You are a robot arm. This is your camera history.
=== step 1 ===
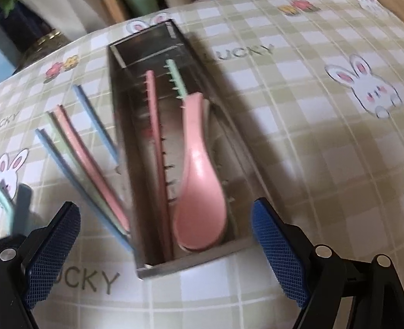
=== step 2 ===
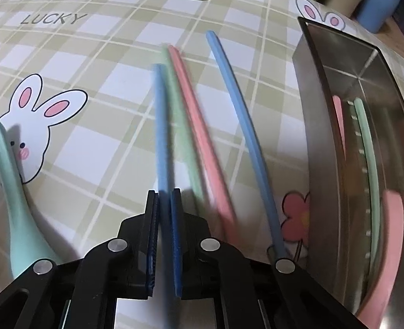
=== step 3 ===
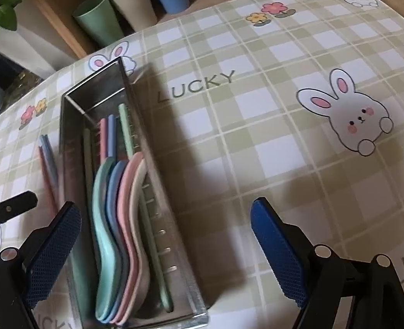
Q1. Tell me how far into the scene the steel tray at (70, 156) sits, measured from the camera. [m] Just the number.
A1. 0.219

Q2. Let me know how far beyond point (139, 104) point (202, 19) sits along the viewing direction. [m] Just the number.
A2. 0.056

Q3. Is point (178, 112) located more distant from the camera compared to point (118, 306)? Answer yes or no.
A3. yes

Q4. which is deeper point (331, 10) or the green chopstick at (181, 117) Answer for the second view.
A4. point (331, 10)

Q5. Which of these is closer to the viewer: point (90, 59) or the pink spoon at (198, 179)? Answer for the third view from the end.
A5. pink spoon at (198, 179)

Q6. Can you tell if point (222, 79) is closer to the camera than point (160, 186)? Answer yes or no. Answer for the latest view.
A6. no

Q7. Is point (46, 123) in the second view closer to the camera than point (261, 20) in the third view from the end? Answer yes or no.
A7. yes

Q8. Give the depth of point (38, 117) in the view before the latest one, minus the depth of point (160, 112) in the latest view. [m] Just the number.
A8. -0.110

